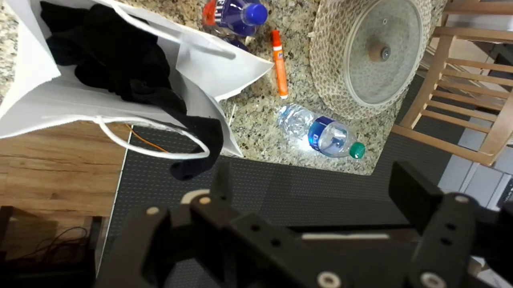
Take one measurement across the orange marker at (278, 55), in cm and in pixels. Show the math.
Physical size: about 13.0 cm
Opposite edges: (275, 29), (284, 99)
Size in the image = sqrt((284 - 275)^2 + (99 - 29)^2) = 71 px
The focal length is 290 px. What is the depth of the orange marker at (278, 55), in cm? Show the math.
Distance from the camera = focal length * physical size / size in the image = 290 * 13.0 / 71 = 53.1 cm
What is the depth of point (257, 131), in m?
0.601
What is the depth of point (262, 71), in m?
0.309
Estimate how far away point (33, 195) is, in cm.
132.7
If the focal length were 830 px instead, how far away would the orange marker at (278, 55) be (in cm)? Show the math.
Distance from the camera = focal length * physical size / size in the image = 830 * 13.0 / 71 = 152.0 cm
